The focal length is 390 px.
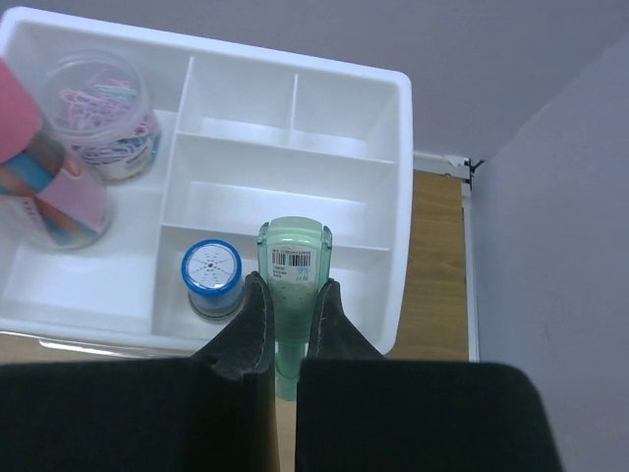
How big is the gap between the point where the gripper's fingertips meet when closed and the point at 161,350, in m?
0.103

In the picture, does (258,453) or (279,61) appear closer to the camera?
(258,453)

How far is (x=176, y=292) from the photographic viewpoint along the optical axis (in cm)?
22.3

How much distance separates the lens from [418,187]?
52.3cm

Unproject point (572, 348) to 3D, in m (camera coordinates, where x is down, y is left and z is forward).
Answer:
(0.104, -0.240, 0.358)

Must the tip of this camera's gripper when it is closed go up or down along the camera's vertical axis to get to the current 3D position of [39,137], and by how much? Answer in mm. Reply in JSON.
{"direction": "up", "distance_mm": 61}

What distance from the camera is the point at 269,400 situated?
65 mm

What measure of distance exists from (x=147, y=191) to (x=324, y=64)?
138 mm

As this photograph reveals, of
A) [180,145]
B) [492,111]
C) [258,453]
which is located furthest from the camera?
[492,111]

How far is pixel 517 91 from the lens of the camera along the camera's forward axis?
16.94 inches

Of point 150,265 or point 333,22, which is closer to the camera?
point 150,265

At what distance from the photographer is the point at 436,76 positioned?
1.382 ft

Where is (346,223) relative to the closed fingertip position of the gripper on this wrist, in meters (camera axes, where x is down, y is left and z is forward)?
(-0.029, -0.026, 0.116)

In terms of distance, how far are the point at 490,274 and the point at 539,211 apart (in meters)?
0.108

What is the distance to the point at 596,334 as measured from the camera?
335 mm

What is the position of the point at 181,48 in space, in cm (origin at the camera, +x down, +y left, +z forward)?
(-10.9, 7.8, 21.9)

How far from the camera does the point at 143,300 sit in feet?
0.740

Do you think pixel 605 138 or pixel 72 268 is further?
pixel 605 138

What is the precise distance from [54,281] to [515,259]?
457 mm

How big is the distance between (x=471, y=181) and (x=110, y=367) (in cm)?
59.1

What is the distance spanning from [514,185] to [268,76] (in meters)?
0.376

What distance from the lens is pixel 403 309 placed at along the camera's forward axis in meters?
0.463

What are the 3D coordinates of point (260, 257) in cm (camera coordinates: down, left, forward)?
(0.6, 1.9, 12.8)

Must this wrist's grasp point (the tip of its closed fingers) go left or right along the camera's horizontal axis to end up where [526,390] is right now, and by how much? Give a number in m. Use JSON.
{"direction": "right", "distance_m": 0.024}

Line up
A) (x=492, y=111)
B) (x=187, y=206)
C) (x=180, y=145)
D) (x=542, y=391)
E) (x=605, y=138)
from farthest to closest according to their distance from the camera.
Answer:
1. (x=492, y=111)
2. (x=542, y=391)
3. (x=605, y=138)
4. (x=187, y=206)
5. (x=180, y=145)

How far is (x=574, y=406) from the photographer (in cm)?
34.7

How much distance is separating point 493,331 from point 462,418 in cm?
50.4
